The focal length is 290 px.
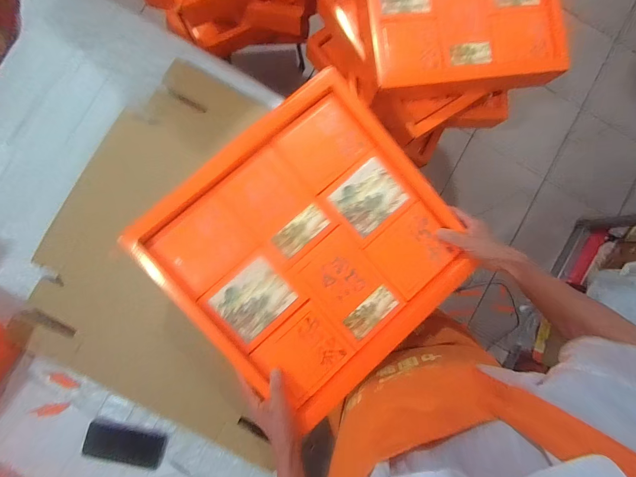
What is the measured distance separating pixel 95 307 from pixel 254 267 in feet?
1.47

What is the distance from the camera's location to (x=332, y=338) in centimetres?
46.1

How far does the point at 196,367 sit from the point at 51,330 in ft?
1.00

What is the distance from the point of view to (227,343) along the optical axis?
1.433 feet

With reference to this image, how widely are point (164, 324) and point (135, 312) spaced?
0.225ft

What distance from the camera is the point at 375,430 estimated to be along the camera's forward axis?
0.27 metres

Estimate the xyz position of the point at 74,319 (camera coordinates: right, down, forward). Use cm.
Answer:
(-52.0, 17.3, 62.7)

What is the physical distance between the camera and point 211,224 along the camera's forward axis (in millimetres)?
440

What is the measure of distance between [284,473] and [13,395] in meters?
0.67

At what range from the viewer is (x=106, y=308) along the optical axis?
0.65 m

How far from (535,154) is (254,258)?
5.155 ft

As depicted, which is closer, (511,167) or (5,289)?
(5,289)

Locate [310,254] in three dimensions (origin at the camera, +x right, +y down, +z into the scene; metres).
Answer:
(-0.011, 0.025, 0.459)

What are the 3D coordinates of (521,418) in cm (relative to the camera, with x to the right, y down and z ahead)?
(13.7, 12.1, 19.8)

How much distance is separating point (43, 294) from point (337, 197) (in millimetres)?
657

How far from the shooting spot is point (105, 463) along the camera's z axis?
65.2cm

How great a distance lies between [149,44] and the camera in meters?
0.70

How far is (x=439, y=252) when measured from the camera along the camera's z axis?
48.4cm

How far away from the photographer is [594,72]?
5.000 feet

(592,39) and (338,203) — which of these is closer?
(338,203)

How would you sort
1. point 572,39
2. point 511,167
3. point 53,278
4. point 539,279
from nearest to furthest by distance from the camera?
point 539,279 → point 53,278 → point 511,167 → point 572,39

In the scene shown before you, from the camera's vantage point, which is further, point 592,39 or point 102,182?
point 592,39

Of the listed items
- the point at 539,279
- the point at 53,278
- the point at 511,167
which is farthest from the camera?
the point at 511,167
